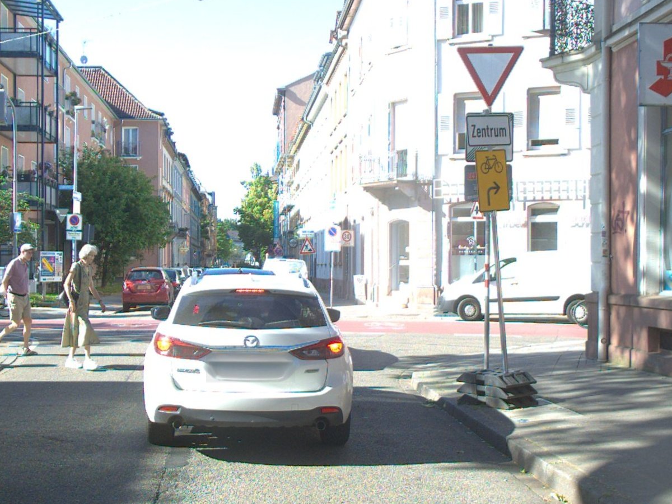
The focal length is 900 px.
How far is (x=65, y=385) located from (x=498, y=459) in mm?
6190

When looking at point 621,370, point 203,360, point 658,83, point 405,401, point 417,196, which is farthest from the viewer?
point 417,196

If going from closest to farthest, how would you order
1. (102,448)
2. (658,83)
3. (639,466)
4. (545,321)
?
1. (639,466)
2. (102,448)
3. (658,83)
4. (545,321)

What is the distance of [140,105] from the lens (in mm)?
71487

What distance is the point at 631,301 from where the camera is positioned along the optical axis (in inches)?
479

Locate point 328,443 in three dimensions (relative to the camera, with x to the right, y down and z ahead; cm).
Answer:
(-7, 163, 805)

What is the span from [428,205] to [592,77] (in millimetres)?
18117

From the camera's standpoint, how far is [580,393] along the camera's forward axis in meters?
10.0

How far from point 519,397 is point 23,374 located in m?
6.94

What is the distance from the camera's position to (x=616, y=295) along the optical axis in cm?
1263

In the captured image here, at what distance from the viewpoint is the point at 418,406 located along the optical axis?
10.4 m

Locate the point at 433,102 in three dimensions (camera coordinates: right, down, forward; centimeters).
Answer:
(334, -490, 3158)

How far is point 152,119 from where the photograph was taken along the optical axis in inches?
2743

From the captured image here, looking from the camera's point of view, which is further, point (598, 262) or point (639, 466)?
point (598, 262)

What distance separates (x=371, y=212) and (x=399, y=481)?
1155 inches

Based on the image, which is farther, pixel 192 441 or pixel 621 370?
pixel 621 370

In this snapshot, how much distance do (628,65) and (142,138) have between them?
6090cm

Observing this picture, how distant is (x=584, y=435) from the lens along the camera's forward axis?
25.5 feet

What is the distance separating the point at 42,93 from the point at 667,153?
37.9m

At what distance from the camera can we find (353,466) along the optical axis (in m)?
7.03

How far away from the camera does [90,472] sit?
6.76 m

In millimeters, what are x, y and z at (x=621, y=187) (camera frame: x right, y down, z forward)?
(3863, -831, 12612)
